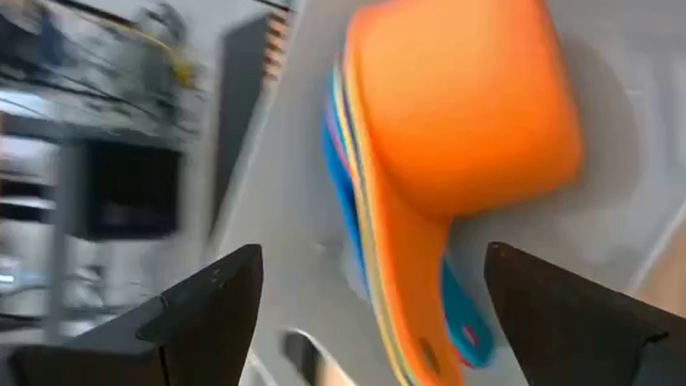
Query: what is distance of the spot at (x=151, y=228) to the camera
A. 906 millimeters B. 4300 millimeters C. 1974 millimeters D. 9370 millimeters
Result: C.
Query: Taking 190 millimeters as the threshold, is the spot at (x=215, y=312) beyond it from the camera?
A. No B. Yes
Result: A.
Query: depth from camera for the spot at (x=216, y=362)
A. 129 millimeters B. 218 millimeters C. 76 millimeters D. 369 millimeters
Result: C.
